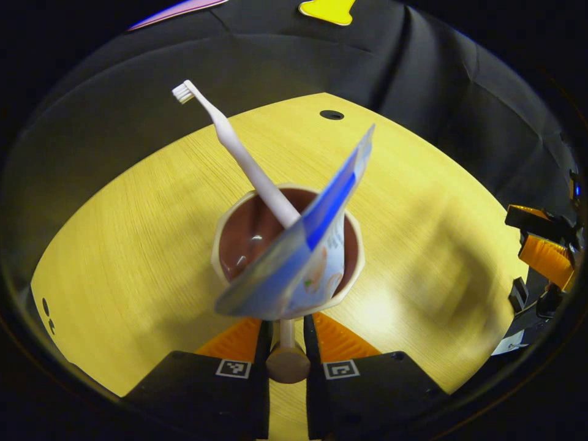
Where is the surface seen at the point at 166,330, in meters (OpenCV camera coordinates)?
(-0.133, 0.129, 0.141)

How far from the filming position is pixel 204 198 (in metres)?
0.224

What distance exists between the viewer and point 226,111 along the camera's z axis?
0.301 m

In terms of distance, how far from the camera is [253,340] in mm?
92

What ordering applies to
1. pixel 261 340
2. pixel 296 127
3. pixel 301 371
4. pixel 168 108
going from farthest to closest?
pixel 296 127, pixel 168 108, pixel 261 340, pixel 301 371

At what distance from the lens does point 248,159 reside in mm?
93

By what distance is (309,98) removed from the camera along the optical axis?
380 mm

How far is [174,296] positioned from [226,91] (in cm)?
35.4

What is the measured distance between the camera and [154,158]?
10.21 inches

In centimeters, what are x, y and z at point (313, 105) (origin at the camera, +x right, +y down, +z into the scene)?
(4.4, -29.0, 36.3)

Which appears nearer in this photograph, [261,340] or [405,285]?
[261,340]

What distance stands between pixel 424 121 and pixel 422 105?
0.070 m

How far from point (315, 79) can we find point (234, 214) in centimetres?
44.5

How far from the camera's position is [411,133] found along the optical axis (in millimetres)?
323

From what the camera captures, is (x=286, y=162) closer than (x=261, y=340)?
No

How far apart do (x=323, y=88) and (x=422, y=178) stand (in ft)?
1.163

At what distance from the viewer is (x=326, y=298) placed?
0.080 meters

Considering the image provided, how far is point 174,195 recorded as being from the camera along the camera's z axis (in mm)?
224

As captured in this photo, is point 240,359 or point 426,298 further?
point 426,298

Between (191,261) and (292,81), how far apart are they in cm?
41.7

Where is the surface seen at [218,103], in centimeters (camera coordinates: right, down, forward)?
(-13.1, -23.6, 26.8)

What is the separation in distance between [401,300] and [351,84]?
58.2 centimetres

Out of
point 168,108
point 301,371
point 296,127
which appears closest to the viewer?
point 301,371
